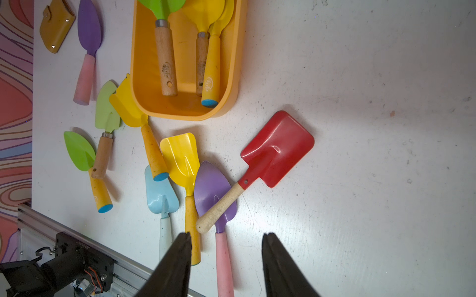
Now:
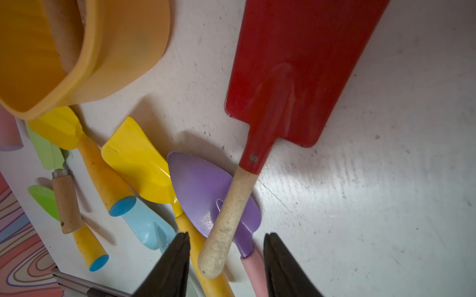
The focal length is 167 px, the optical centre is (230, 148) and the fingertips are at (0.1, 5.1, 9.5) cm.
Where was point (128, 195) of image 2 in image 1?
[166, 172]
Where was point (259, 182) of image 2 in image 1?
[242, 194]
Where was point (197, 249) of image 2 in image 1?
[192, 219]
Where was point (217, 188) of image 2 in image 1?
[219, 189]
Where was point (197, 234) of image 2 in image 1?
[195, 211]
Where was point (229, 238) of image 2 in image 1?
[218, 215]
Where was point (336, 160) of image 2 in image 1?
[279, 198]
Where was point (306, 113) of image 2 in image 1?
[274, 172]
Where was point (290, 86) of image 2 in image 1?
[273, 157]
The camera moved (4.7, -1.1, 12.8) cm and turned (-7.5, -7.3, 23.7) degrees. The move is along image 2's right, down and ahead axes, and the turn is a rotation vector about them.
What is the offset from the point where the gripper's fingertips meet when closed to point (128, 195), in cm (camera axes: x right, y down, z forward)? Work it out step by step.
Match in image 1: (166, 172)
Lens distortion: small
With the camera's turn undone = (166, 172) rotated by (7.5, 7.3, -23.7) degrees = (199, 168)
Disparity in x = 199 - 128 = 71 px
Pixels from centre = 199 - 230 = -31 px
Depth = (focal length · move right - pixels from centre · move ahead) / disparity = (167 · 4.7 - (-31) · 12.8) / 71 = (784.9 - (-396.8)) / 71 = 1181.7 / 71 = 16.6 cm
Right of the camera ≈ -10.2 cm
Down from the camera ≈ 4.4 cm
Offset = (right, down, depth) - fingertips = (-10.2, 4.4, 16.6) - (0.1, 5.1, 9.5) = (-10.3, -0.7, 7.1) cm
Is that point where the fingertips would close? no
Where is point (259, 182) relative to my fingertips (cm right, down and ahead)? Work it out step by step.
Match in image 1: (242, 194)
Lens distortion: small, but non-square pixels can throw off triangulation
Estimated depth ≈ 14.2 cm
Right of the camera ≈ 2.4 cm
Down from the camera ≈ 2.7 cm
Offset = (right, down, depth) - fingertips = (2.4, 2.7, 14.2) - (0.1, 5.1, 9.5) = (2.3, -2.4, 4.7) cm
Is that point where the fingertips would close? no
